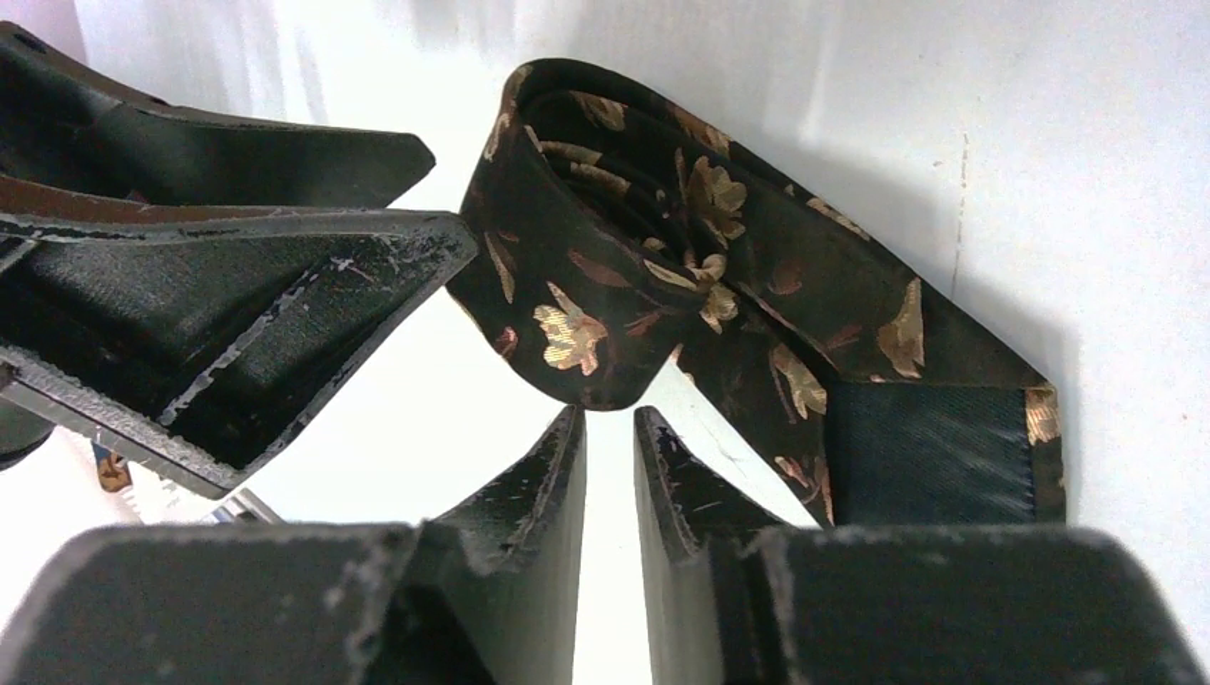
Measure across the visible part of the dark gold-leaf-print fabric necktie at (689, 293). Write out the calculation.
Actual size ≈ 17.7 cm
Edges: (475, 171), (1064, 507)
Size in the image = √((1064 - 475)² + (507 - 171)²) = 678 px
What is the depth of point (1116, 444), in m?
0.148
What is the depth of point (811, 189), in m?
0.176
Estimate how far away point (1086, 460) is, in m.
0.152
